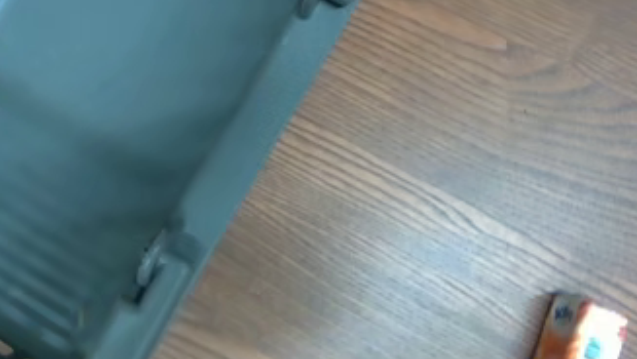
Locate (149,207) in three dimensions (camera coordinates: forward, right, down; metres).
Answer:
(0.440, -0.120, 0.020)

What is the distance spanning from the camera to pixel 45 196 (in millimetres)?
440

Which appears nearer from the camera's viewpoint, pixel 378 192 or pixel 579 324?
pixel 579 324

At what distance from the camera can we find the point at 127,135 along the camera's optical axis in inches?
17.51

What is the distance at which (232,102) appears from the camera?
0.449 m

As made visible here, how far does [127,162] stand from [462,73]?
25.2cm

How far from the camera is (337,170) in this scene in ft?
1.516

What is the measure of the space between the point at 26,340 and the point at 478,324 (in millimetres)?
312

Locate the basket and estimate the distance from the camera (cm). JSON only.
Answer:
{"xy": [238, 166], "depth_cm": 19.0}

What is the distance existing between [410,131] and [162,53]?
0.189 m

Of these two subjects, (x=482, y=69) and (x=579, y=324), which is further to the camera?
(x=482, y=69)

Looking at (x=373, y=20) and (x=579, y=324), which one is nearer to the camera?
(x=579, y=324)

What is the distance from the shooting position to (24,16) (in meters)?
0.449

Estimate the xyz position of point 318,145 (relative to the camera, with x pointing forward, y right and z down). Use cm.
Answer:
(46.3, -0.1, -2.5)

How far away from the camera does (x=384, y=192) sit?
46.1 cm

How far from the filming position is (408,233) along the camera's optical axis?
1.505ft

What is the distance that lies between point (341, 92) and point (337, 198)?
7.7 centimetres

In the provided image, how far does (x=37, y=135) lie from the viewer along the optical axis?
0.443 m
